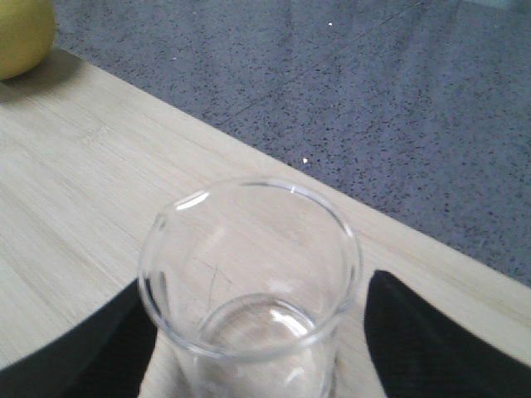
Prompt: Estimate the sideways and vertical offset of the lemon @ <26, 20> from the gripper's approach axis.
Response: 5.4 inches to the left, then 3.1 inches up

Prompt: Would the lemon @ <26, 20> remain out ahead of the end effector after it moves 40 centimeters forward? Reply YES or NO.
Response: NO

